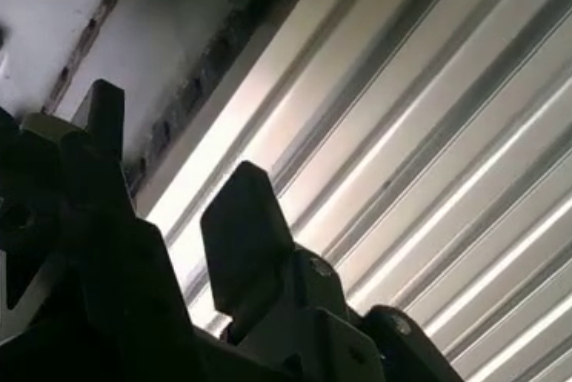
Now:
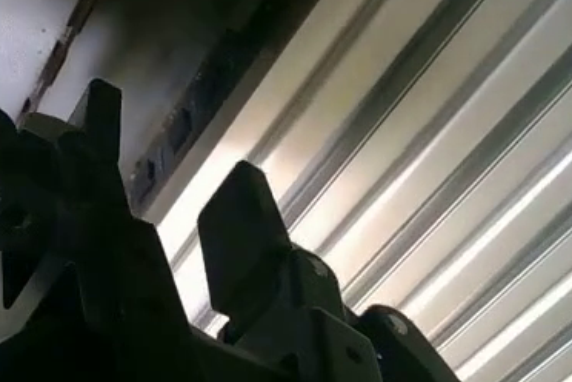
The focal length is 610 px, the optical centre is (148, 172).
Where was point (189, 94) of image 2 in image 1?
[200, 66]
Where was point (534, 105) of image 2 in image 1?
[494, 78]
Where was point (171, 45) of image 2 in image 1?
[185, 24]
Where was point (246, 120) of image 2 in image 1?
[249, 88]
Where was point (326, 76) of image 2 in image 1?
[316, 51]
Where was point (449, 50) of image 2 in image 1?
[421, 29]
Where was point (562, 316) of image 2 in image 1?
[524, 267]
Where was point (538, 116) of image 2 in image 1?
[498, 87]
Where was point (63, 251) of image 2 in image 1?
on the gripper
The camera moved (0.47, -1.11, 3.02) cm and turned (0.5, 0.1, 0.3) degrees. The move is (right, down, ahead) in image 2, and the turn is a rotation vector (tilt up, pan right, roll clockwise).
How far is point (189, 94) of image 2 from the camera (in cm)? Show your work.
In image 1: (200, 66)
Lens distortion: small
Without the rotation = (200, 66) rotated by (-0.5, -0.1, -0.3) degrees = (198, 71)
Parallax in y = 71 − 94 = -23 px
Pixels from centre = 71 − 172 = -101 px
Depth = (focal length × move down − pixels from centre × move ahead) ÷ parallax = (610 × (-1.11) − (-101) × 3.02) ÷ (-23) = (-677.1 − (-305.02)) ÷ (-23) = -372.08 ÷ (-23) = 16.2 cm
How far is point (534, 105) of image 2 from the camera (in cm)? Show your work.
In image 1: (494, 78)
Lens distortion: small
Without the rotation = (494, 78) rotated by (-0.5, -0.1, -0.3) degrees = (492, 82)
Parallax in x = 492 − 534 = -42 px
Pixels from centre = 492 − 148 = 344 px
Depth = (focal length × move right − pixels from centre × move ahead) ÷ parallax = (610 × 0.47 − 344 × 3.02) ÷ (-42) = (286.7 − 1038.88) ÷ (-42) = -752.18 ÷ (-42) = 17.9 cm
